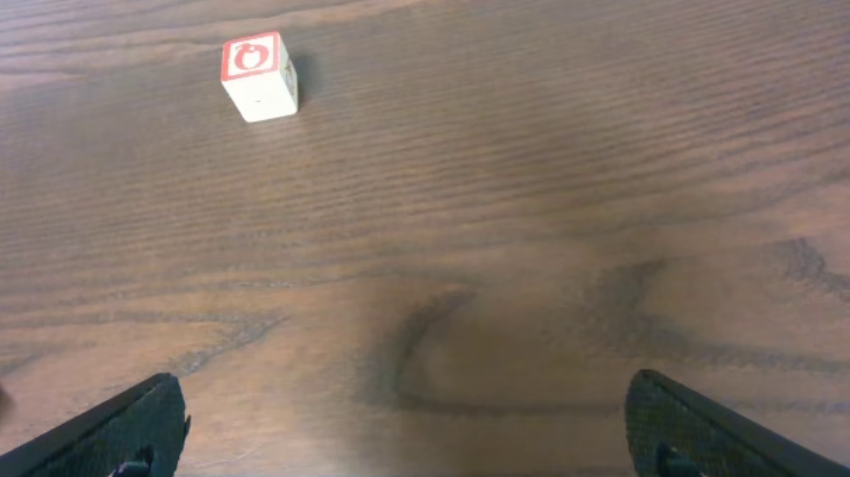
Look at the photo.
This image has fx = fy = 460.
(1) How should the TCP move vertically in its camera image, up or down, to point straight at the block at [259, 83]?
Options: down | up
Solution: up
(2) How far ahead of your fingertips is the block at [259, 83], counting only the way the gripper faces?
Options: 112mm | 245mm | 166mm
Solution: 166mm
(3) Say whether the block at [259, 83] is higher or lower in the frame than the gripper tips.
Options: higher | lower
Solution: higher
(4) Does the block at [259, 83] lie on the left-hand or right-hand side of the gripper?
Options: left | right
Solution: left
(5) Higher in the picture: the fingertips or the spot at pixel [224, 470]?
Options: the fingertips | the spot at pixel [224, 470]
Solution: the fingertips
